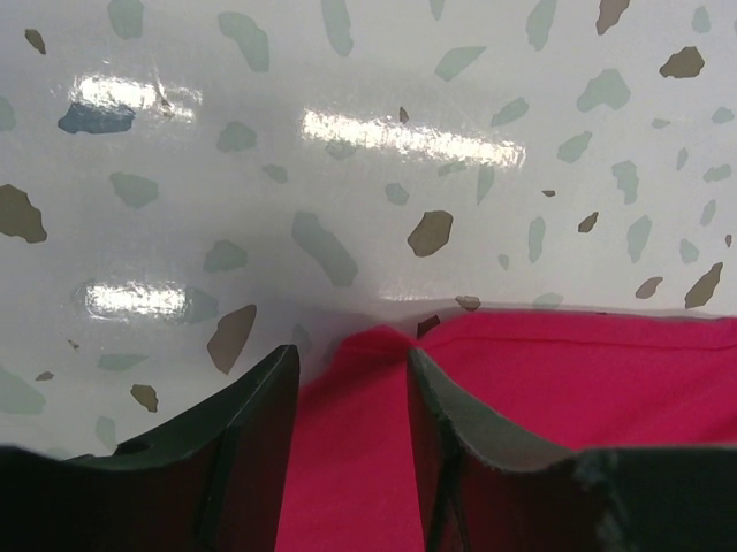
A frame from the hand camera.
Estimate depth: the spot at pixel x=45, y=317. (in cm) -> Somewhere near 14.0cm.
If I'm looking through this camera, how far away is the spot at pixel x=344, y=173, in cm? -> 14.9cm.
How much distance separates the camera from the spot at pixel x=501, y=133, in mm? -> Close to 158mm.
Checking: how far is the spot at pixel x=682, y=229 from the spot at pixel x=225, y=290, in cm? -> roughly 19.0cm
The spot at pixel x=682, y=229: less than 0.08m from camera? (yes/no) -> No.
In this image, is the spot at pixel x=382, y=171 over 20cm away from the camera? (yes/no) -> No.
